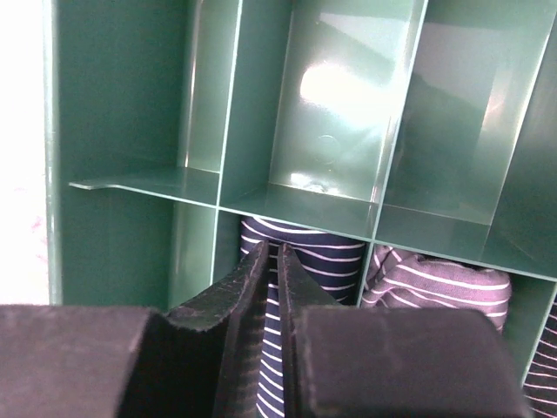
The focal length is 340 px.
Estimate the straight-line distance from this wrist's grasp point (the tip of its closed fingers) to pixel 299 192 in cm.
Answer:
4.3

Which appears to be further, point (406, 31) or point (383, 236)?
point (406, 31)

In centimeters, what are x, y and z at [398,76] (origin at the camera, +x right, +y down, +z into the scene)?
(5.5, -6.4, 16.5)

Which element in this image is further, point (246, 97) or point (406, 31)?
point (406, 31)

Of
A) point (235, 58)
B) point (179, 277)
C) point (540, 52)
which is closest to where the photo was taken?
point (235, 58)

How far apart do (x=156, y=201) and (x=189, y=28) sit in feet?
0.32

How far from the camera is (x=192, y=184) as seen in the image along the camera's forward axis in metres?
0.16

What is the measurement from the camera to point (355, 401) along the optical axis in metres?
0.03

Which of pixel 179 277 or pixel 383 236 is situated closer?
pixel 383 236

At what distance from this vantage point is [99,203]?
0.15 metres

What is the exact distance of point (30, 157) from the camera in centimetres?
23.4

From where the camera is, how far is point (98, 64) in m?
0.14

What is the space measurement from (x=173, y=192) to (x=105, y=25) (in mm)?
71

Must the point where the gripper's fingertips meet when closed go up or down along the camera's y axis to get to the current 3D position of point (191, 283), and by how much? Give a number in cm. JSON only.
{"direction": "down", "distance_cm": 3.1}

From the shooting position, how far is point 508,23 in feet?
0.49

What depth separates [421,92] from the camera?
16.5cm

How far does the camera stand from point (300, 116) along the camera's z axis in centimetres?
18.2

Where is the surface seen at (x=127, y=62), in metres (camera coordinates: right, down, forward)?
(-0.069, -0.064, 0.149)

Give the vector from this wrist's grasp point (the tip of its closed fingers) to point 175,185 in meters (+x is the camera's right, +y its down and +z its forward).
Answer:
(-0.045, -0.029, 0.008)

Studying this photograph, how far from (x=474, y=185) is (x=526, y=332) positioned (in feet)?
0.51

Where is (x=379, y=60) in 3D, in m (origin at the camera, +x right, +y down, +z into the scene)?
(0.046, -0.072, 0.166)

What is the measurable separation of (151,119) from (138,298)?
0.323 feet

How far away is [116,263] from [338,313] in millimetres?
160

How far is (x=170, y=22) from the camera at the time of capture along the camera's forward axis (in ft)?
0.56

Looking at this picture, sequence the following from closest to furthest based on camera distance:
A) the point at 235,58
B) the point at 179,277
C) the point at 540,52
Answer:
the point at 235,58, the point at 540,52, the point at 179,277

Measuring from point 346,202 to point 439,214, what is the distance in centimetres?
4.9

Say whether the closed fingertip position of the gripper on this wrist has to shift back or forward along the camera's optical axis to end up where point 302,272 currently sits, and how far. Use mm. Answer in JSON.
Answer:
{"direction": "back", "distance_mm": 41}
